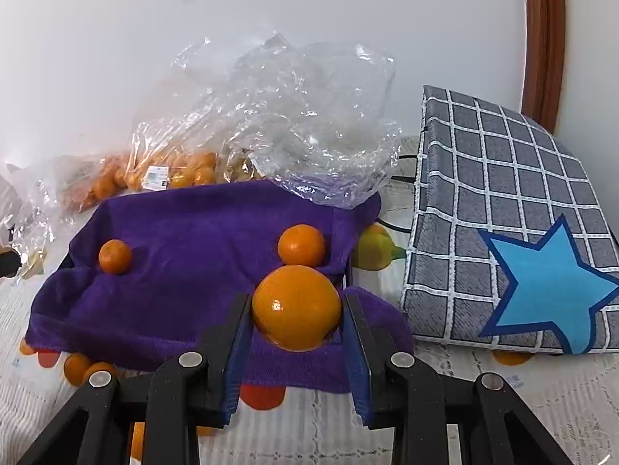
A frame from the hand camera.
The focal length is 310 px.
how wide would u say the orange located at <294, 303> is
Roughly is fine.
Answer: approx. 0.03m
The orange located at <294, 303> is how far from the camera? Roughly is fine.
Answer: approx. 0.10m
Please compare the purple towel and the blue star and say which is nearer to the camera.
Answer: the blue star
